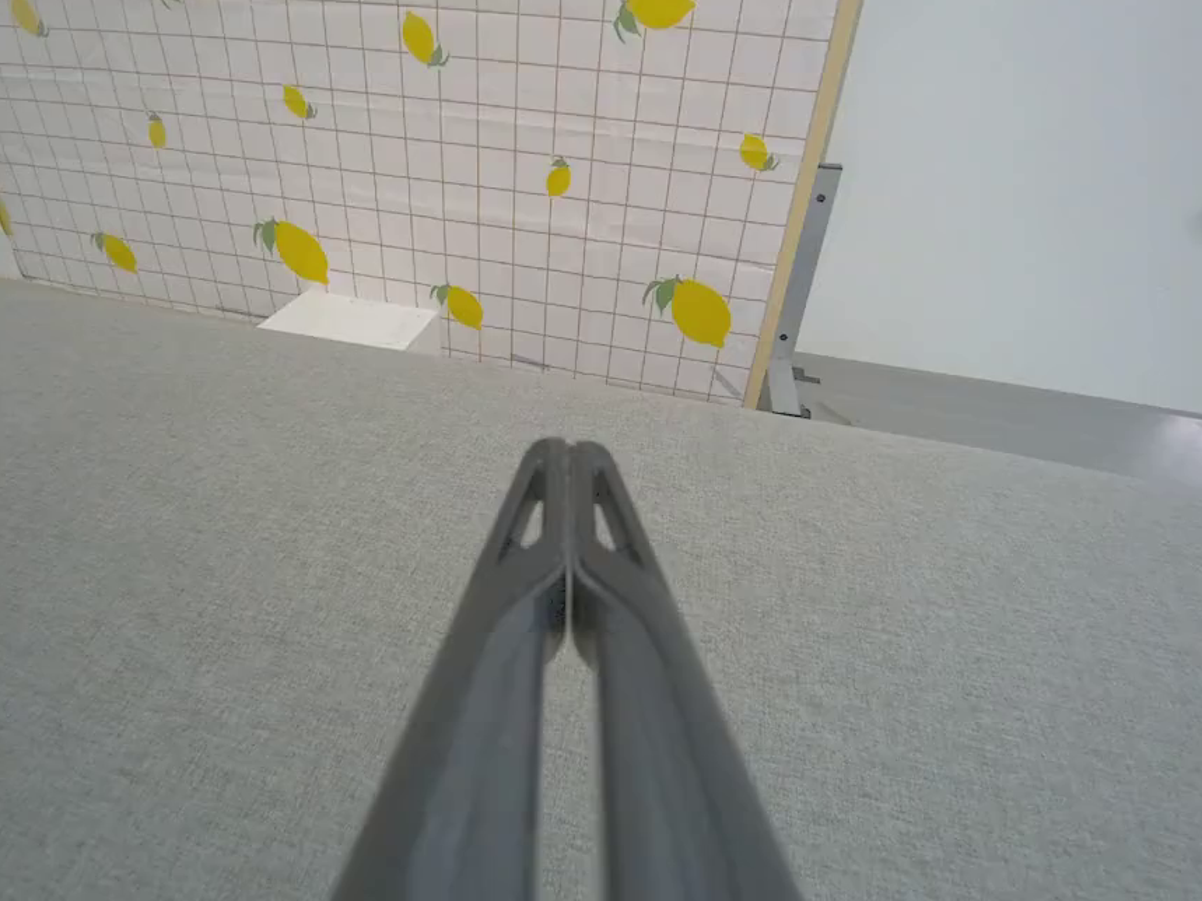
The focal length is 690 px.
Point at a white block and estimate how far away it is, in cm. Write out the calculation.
Pixel: (340, 318)
Edges: (282, 308), (439, 334)
Span in pixels = √((439 − 282)² + (334 − 308)²) = 159 px
Physical span ≈ 23.7 cm
Depth = focal length × physical span / span in pixels = 690 × 23.7 / 159 = 102.8 cm
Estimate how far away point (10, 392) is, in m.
0.403
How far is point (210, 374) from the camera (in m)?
0.436
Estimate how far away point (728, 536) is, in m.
0.333
